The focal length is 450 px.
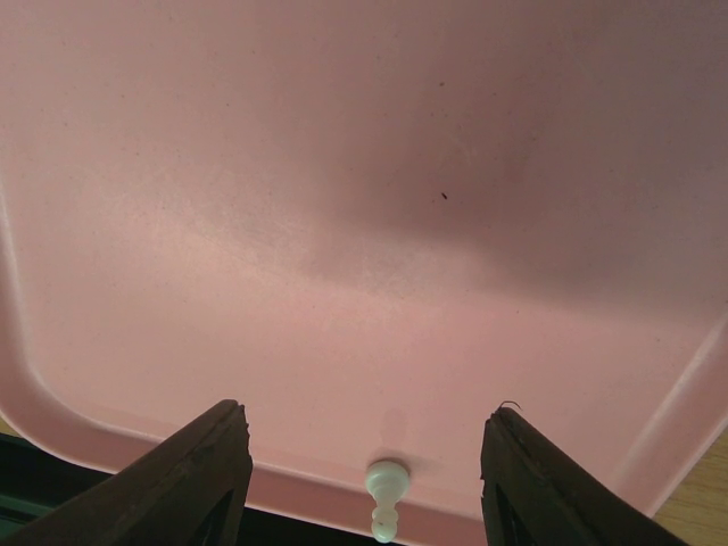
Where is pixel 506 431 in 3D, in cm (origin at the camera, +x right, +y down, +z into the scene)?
(2.5, 2.8, 7.9)

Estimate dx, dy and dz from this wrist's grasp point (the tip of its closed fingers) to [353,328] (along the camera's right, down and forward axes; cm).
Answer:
(-0.4, -1.7, 3.8)

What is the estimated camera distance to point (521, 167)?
0.353ft

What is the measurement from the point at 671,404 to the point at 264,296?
0.411ft

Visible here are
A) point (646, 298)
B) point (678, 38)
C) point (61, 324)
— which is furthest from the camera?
point (61, 324)

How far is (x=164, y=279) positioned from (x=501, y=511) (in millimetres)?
108

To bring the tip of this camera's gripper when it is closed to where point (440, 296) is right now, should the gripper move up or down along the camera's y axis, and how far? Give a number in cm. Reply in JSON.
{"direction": "up", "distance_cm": 2.7}

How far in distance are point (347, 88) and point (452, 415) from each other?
10.3 centimetres

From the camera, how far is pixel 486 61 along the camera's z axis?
3.87 inches

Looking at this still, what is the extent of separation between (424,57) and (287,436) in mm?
127

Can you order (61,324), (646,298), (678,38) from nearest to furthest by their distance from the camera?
(678,38), (646,298), (61,324)

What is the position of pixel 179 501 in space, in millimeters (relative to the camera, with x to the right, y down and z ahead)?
(-26, 32, 61)

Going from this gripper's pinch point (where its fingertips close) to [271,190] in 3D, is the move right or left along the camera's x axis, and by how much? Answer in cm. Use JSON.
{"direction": "left", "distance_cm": 2.6}

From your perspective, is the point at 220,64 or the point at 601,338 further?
the point at 601,338

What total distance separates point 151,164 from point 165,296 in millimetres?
41

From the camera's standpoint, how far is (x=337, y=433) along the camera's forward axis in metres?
0.154

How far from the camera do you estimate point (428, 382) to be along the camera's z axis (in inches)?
5.48

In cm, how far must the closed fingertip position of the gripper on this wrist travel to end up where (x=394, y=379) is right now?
4.6

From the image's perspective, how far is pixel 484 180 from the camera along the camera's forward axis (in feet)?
0.361

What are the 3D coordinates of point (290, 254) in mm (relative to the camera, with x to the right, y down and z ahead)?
(-21, -5, 125)

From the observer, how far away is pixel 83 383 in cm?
15.7

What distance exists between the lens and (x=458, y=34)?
97 mm

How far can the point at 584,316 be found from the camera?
0.123 meters

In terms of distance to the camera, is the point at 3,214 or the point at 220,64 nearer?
the point at 220,64

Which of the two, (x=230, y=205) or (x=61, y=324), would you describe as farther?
(x=61, y=324)

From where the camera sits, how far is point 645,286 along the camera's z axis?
4.61 inches
